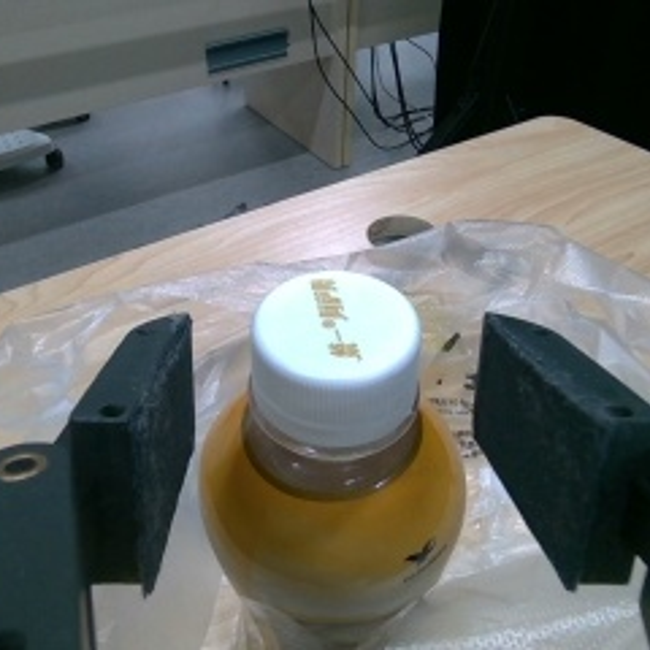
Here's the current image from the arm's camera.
Q: Give the depth of the white cap at pixel x=334, y=318 relative to the camera. Give it in centimeters.
A: 10.2
Q: Range to the bottle at pixel x=331, y=480 in centimeters?
A: 10.7
Q: width check, the white cap at pixel x=334, y=318 vs 6 centimeters: is it wider
Write 1 for yes and 0 for no.
A: 0
